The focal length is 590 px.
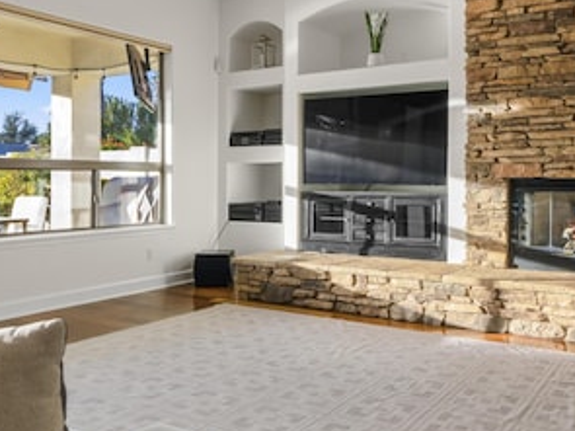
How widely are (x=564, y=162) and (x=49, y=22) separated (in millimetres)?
4114

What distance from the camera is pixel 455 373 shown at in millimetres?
3089

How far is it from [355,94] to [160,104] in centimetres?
194

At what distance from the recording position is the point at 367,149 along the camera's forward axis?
17.1 ft

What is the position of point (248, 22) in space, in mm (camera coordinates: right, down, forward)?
(-381, -1987, 6078)

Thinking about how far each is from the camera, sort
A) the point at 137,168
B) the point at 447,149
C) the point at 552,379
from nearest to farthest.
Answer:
1. the point at 552,379
2. the point at 447,149
3. the point at 137,168

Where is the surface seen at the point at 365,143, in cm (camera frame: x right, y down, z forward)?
(71, -65, 522)

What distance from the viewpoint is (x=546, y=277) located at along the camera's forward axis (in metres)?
4.02

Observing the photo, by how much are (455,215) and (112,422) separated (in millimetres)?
3071

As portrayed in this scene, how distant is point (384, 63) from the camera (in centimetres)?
529

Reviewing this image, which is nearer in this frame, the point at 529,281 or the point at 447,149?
the point at 529,281

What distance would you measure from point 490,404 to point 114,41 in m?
4.46

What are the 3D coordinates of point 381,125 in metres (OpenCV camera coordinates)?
(0.83, -0.79, 5.13)

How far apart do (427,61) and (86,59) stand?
2.99m

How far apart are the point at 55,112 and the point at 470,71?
11.4ft

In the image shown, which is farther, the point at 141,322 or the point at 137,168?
the point at 137,168

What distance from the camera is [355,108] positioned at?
17.3 feet

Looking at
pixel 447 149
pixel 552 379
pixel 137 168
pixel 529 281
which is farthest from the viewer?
pixel 137 168

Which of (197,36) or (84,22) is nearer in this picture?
(84,22)

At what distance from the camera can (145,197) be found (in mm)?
5902

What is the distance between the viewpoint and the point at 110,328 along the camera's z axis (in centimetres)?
425

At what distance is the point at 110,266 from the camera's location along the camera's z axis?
17.8ft

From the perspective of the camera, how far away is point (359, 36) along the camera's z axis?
592cm
